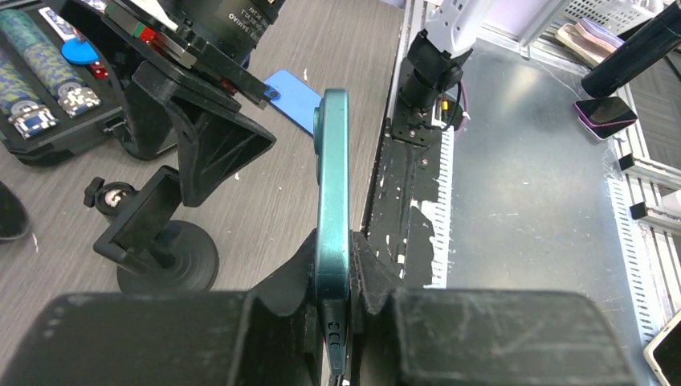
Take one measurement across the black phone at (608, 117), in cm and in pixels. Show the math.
Real size ≈ 8.9 cm
Edges: (597, 98), (616, 132)
Size in pixels = √((616 - 597)² + (132 - 98)²) = 39 px
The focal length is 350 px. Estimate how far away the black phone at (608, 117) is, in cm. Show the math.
Depth = focal length × real size / size in pixels = 350 × 8.9 / 39 = 79.9 cm
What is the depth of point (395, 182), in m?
0.559
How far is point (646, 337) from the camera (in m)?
0.548
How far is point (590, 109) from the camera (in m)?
0.750
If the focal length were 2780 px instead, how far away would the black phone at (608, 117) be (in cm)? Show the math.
Depth = focal length × real size / size in pixels = 2780 × 8.9 / 39 = 634.4 cm
